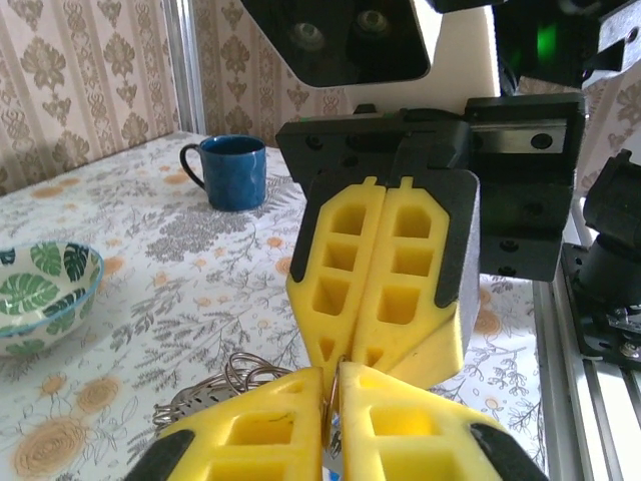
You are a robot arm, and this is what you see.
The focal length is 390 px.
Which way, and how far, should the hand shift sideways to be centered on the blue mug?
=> Should be 0.126 m left.
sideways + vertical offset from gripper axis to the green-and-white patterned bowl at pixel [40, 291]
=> The gripper should go 0.266 m left and 0.126 m down.
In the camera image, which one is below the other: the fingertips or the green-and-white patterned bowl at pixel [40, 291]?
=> The fingertips appear below the green-and-white patterned bowl at pixel [40, 291] in the camera image.
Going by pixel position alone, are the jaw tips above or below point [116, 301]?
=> The jaw tips appear below point [116, 301] in the picture.
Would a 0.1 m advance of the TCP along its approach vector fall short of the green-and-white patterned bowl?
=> Yes
